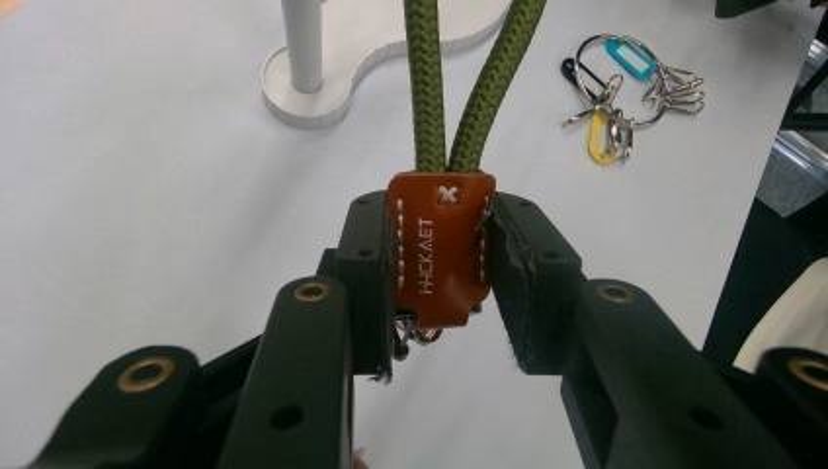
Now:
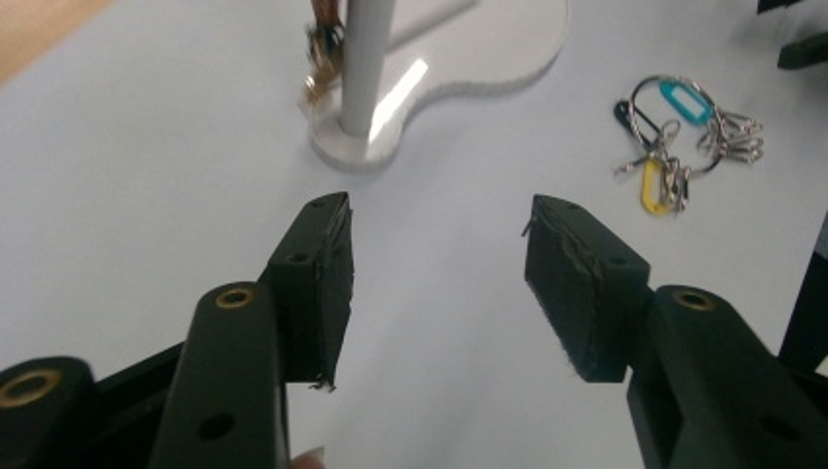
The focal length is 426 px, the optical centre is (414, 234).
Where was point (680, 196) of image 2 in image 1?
[625, 145]
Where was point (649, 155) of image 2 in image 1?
[595, 108]
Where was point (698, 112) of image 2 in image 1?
[642, 68]
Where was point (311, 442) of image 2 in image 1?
hidden
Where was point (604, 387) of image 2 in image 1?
hidden
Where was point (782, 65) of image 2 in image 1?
[719, 15]
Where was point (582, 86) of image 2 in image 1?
[529, 45]
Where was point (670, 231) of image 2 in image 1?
[617, 178]
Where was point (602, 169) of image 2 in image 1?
[550, 122]
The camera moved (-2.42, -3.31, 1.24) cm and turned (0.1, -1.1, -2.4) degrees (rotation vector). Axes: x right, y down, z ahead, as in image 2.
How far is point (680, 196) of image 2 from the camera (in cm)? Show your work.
Same point in image 1: (625, 145)
Lens distortion: small
With the camera's turn undone = (625, 145) rotated by (-0.1, 1.1, 2.4) degrees = (639, 154)
Disparity in y = 154 - 196 = -42 px
Pixels from centre = 154 - 234 = -80 px
Depth = (focal length * move down - pixels from centre * move ahead) / disparity = (426 * (-3.31) - (-80) * 1.24) / (-42) = (-1410.06 - (-99.2)) / (-42) = -1310.86 / (-42) = 31.2 cm
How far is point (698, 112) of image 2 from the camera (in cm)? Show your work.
Same point in image 1: (642, 68)
Lens distortion: small
With the camera's turn undone = (642, 68) rotated by (-0.1, 1.1, 2.4) degrees = (659, 77)
Disparity in x = 659 - 698 = -39 px
Pixels from centre = 659 - 414 = 245 px
Depth = (focal length * move right - pixels from centre * move ahead) / disparity = (426 * (-2.42) - 245 * 1.24) / (-39) = (-1030.92 - 303.8) / (-39) = -1334.72 / (-39) = 34.2 cm
